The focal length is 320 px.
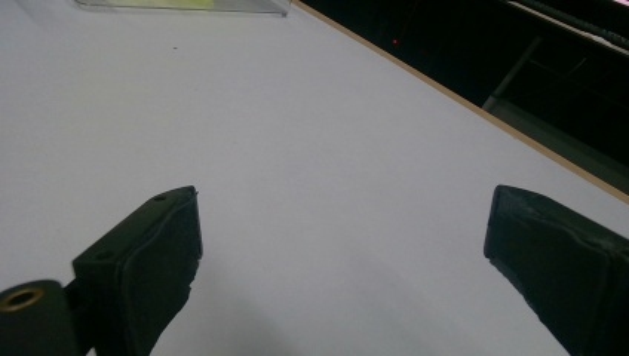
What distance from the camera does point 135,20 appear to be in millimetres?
296

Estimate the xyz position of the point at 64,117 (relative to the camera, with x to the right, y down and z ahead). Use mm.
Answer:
(-139, -34, 179)

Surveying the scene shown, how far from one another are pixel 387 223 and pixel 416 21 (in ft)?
6.51

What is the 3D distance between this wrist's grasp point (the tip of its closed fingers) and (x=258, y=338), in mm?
64

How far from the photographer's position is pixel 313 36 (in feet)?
1.36

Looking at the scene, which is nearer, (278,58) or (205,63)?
(205,63)

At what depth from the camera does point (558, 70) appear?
1.39 meters

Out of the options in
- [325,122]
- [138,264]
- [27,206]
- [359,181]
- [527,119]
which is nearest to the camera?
[138,264]

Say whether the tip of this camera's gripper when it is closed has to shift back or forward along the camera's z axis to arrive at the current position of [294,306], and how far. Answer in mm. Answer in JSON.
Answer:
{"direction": "forward", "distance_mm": 28}

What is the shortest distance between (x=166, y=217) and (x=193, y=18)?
1.084 ft

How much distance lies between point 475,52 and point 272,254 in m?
1.66

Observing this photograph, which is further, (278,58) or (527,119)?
(527,119)

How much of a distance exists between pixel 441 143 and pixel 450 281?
6.28 inches

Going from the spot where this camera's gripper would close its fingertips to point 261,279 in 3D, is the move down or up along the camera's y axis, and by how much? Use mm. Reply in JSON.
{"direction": "down", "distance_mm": 37}

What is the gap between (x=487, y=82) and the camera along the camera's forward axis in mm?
1515

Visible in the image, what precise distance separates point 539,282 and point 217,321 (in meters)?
0.11

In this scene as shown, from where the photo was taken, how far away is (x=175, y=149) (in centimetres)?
18.8

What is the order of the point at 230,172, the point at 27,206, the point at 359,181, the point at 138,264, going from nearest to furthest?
1. the point at 138,264
2. the point at 27,206
3. the point at 230,172
4. the point at 359,181

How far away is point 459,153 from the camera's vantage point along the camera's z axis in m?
0.30

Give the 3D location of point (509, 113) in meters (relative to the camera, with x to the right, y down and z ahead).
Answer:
(0.940, -0.315, 1.530)

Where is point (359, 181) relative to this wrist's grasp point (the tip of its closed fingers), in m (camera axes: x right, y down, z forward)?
(0.023, -0.007, 0.107)

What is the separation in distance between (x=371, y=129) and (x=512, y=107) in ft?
5.11

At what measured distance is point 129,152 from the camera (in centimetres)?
17.6

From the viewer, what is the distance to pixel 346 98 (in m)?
0.31

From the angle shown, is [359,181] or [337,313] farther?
[359,181]

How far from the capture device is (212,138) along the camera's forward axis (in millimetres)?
205

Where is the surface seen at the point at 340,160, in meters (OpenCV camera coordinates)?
(0.020, -0.013, 0.231)
